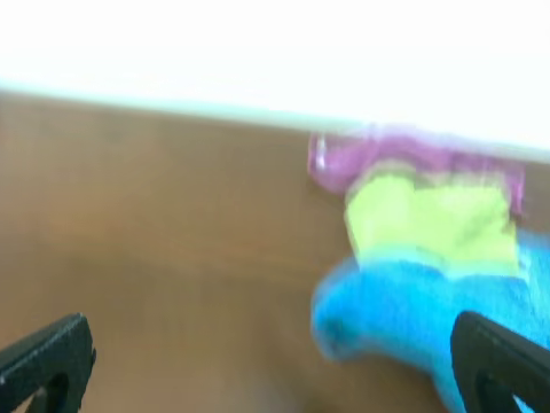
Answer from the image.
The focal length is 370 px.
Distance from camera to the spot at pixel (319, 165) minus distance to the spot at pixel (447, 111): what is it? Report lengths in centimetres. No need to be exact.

About -12 cm

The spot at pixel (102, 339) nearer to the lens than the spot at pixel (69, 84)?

Yes

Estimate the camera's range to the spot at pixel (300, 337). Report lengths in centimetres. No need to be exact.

About 29 cm

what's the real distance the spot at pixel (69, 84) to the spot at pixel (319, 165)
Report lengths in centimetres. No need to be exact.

About 45 cm

